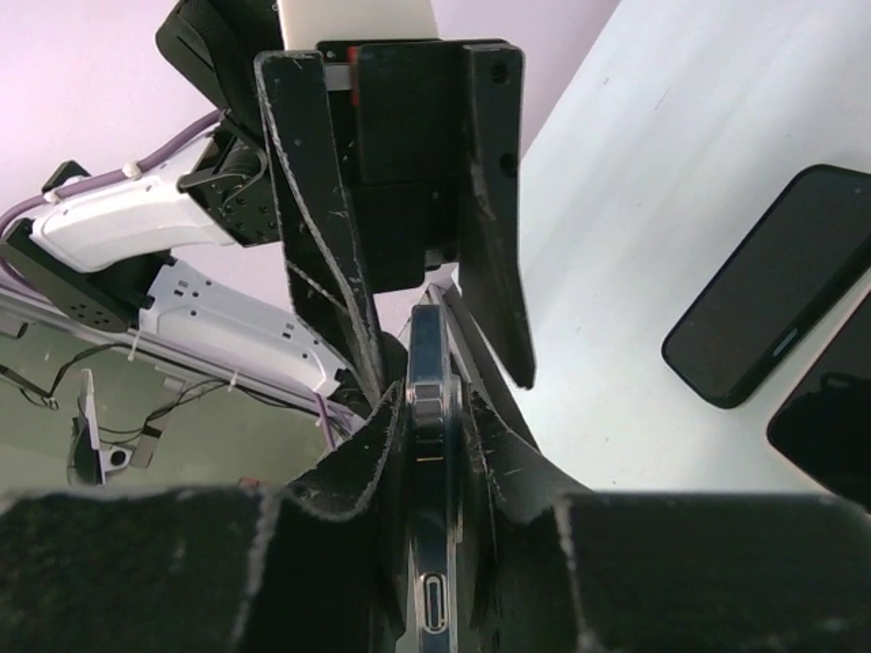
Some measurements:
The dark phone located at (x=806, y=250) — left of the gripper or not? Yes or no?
No.
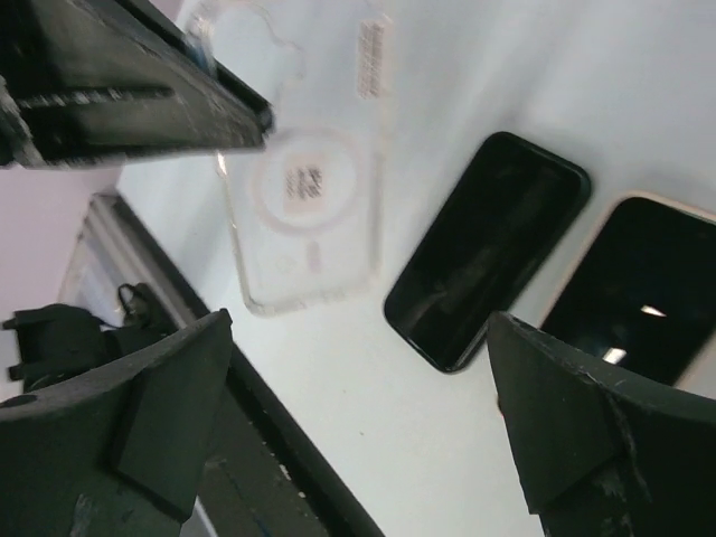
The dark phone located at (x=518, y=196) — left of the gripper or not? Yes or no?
No.
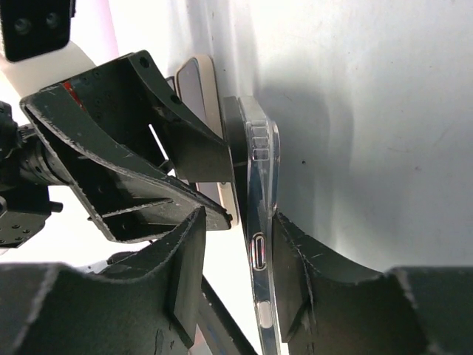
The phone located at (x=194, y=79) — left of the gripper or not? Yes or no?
Yes.
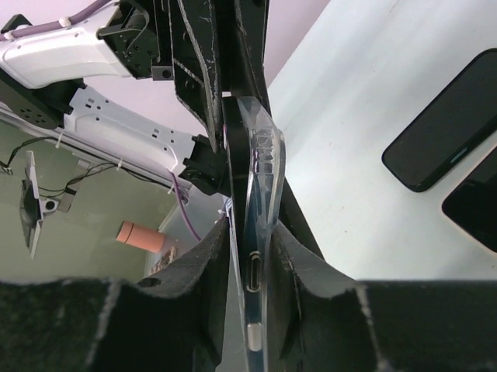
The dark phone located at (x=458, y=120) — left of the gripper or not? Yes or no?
No.
